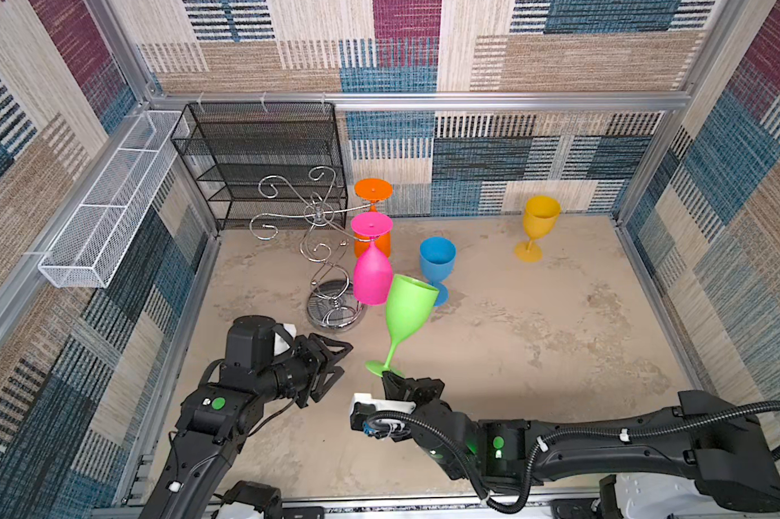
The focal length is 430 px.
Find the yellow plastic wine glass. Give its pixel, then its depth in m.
(540, 217), 1.024 m
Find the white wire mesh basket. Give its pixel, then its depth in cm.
(88, 253), 70.9 cm
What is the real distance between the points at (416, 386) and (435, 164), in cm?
69.2
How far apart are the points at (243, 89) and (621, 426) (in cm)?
95.7
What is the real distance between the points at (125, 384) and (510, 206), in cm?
105.0
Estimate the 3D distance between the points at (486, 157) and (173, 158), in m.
0.744
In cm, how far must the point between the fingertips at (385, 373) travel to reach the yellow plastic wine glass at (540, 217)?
55.2
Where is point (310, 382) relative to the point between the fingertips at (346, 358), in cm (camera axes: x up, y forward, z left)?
-1.6, -9.4, 4.2
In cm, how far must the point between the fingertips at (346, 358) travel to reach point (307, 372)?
10.6
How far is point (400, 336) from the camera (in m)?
0.739
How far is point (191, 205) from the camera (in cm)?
116.7
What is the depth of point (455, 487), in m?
0.796
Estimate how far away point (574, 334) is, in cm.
100.7
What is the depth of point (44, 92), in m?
0.687
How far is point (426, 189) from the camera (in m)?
1.211
